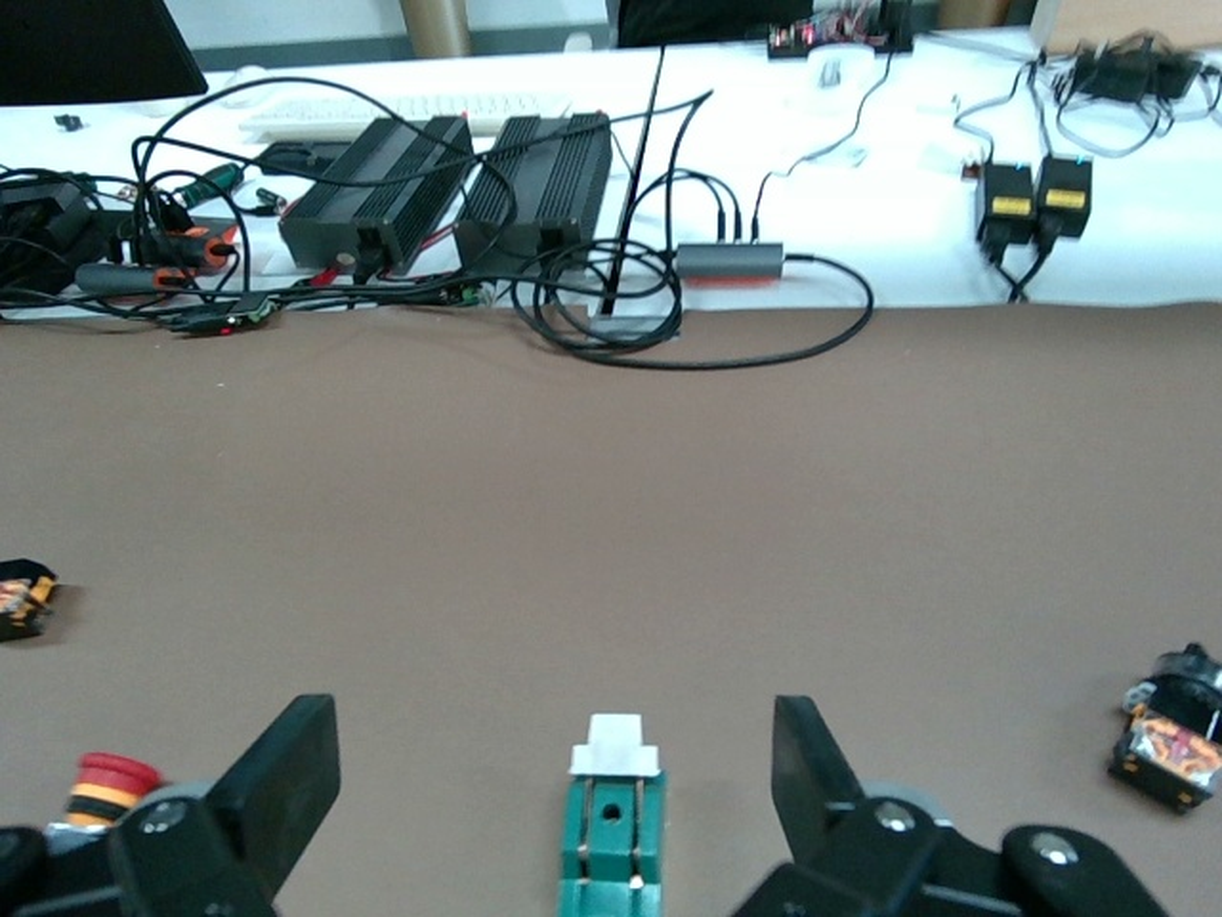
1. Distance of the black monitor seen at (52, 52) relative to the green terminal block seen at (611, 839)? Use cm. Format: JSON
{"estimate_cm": 84.0}
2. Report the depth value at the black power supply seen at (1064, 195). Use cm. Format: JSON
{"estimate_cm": 67.0}
